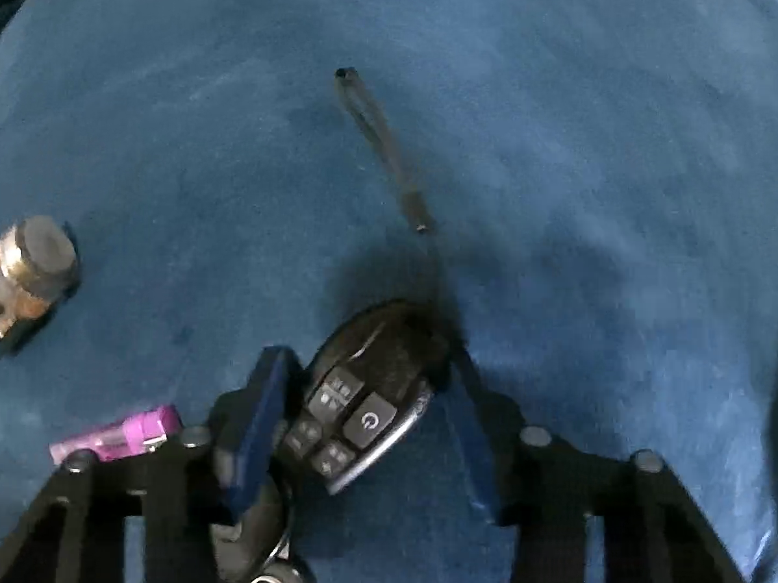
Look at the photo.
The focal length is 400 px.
Horizontally in the photo, is the path from the key fob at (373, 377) to the purple tube to the right or to the left? -> left
Estimate the width of the key fob: is it below 5 centimeters? -> Yep
